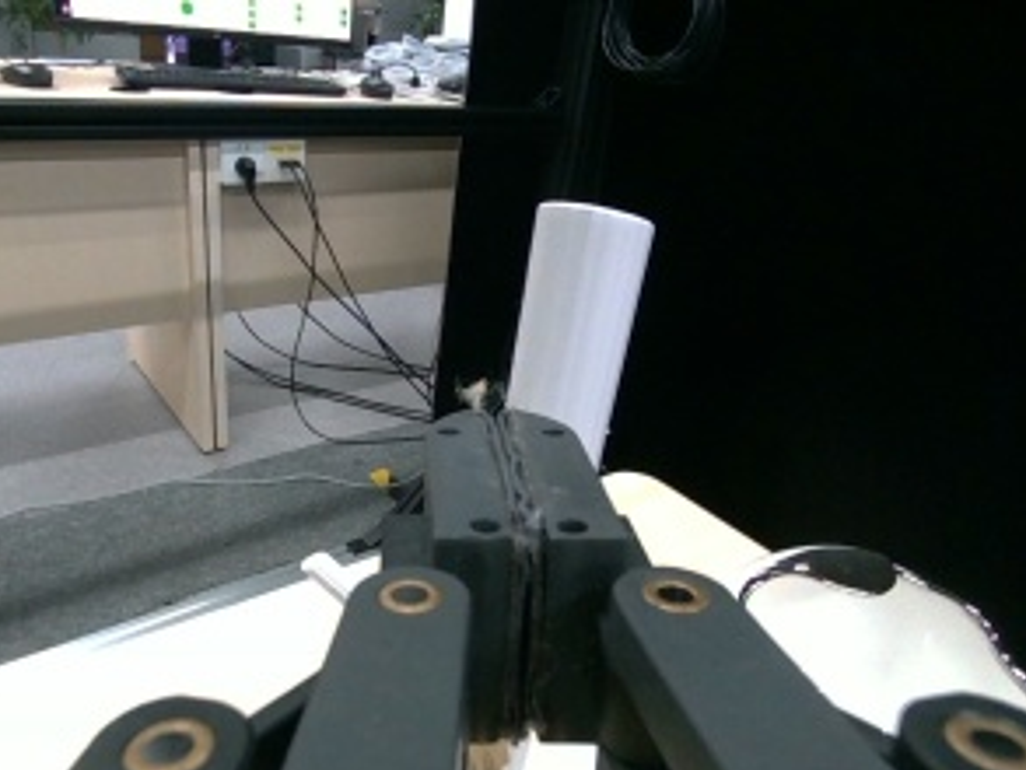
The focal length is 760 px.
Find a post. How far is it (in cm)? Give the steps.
Position in the image: (583, 316)
Edge pixels: (550, 417), (598, 209)
Apparent size = sqrt((598 - 550)^2 + (417 - 209)^2) = 213 px
True size: about 3.4 cm
Distance from the camera = focal length * true size / apparent size = 760 * 3.4 / 213 = 12.1 cm
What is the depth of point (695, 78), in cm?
100.4
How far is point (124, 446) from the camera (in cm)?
170.7
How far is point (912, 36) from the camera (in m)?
0.78
